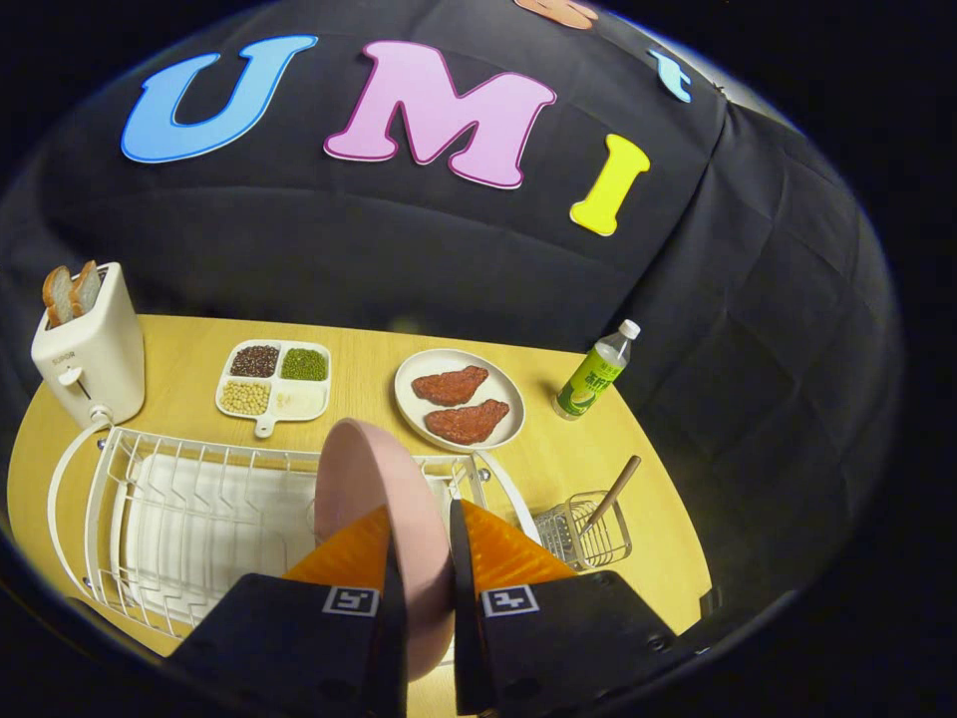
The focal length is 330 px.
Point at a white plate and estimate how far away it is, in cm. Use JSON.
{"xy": [428, 362], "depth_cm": 50.8}
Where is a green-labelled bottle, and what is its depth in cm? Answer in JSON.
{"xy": [605, 362], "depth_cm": 43.3}
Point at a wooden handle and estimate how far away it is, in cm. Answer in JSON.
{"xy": [631, 465], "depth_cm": 28.4}
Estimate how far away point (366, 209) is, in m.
0.45
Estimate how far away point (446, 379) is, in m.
0.49
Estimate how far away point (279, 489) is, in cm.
30.0
